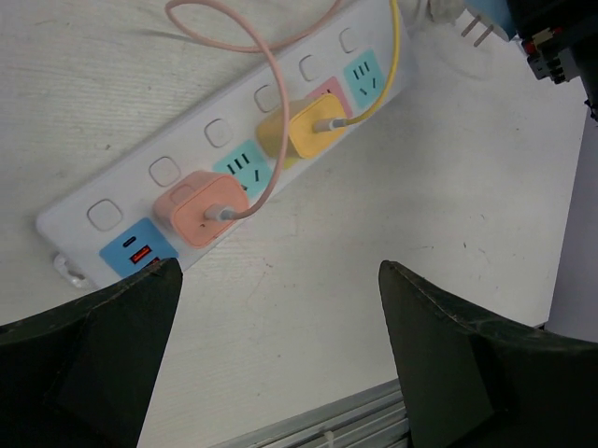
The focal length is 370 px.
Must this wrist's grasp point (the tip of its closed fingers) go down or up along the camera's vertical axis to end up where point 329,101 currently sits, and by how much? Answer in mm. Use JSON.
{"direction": "up", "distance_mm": 93}

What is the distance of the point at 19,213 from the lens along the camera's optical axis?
0.211 meters

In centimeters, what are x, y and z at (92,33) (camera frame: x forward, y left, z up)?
(21.3, 11.7, 11.4)

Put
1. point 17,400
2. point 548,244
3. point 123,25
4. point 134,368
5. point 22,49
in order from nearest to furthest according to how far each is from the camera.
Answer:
point 17,400
point 134,368
point 22,49
point 123,25
point 548,244

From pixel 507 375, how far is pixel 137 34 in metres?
0.256

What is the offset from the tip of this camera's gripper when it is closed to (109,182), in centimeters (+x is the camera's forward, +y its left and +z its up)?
(5.6, 9.7, 4.2)

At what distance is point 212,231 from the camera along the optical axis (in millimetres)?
198

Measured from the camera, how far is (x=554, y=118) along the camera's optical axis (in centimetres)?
50.8

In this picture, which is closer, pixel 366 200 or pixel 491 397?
pixel 491 397

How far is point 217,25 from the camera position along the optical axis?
0.249m

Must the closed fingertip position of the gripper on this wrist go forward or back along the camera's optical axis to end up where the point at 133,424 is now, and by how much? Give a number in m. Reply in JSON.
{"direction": "back", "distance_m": 0.041}

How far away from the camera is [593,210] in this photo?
585 mm

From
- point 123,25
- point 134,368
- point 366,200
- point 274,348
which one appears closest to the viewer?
point 134,368

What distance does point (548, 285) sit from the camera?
0.595 metres

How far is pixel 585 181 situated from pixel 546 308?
0.712 ft

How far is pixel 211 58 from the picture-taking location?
25.1 centimetres

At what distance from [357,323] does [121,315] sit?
305 mm

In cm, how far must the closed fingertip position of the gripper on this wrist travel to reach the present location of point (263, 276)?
15.9

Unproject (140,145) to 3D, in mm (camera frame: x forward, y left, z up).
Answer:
(238, 99, 54)

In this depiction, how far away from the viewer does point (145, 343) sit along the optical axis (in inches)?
4.59

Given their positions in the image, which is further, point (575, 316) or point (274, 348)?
point (575, 316)

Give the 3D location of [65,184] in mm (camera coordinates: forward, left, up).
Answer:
(220, 137, 26)

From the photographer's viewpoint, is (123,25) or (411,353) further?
(123,25)

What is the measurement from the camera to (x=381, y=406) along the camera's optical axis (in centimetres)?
42.6

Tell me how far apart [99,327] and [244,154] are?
0.172 m

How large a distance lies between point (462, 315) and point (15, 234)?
0.237m

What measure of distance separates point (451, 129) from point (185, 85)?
28.9cm
